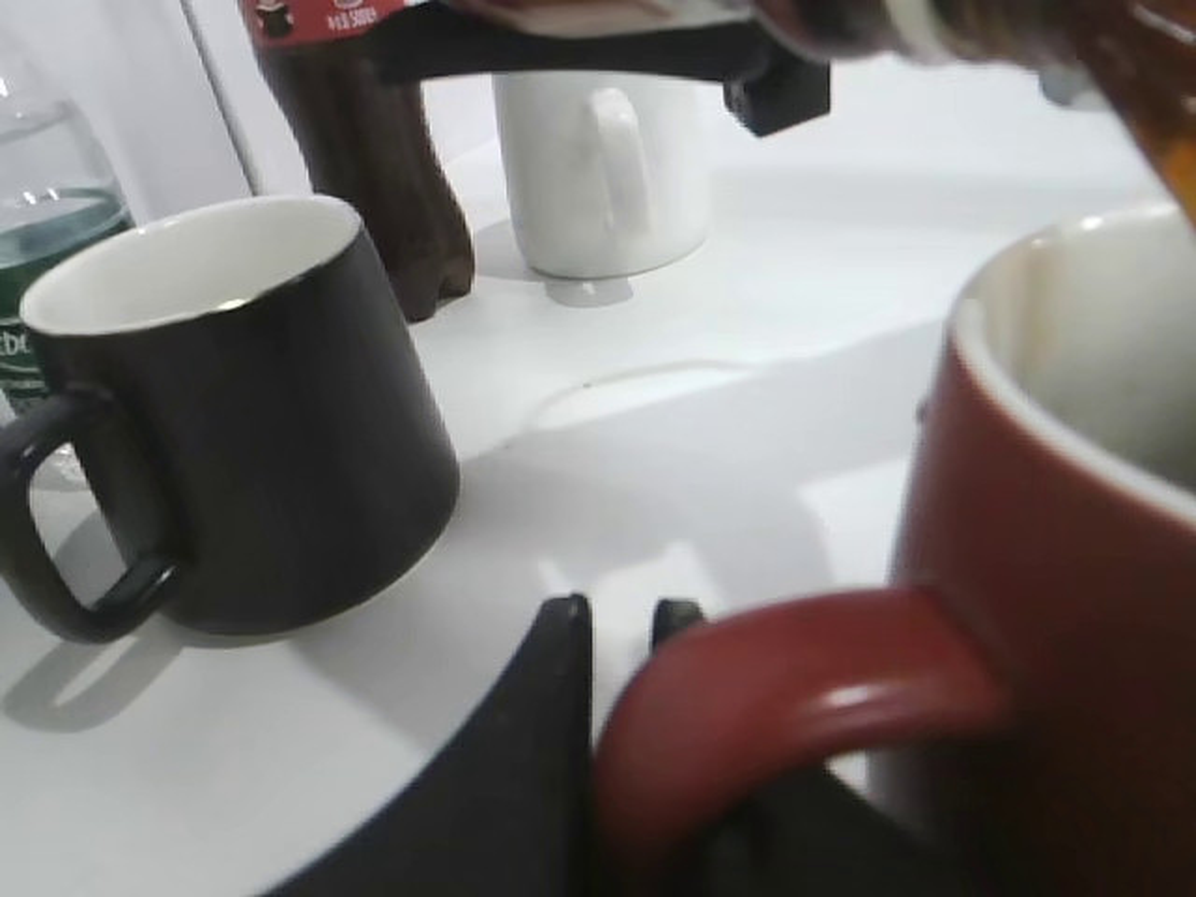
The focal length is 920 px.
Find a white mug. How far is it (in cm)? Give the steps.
Position in the image: (598, 169)
Opposite edges: (506, 179), (707, 166)
Size in pixels = √((707 - 506)² + (179 - 166)²) = 201 px
True size ≈ 8.4 cm
Distance = focal length × true size / size in pixels = 920 × 8.4 / 201 = 38.4 cm
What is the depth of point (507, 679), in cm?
9.4
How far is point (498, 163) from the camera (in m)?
0.56
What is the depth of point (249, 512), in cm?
21.5
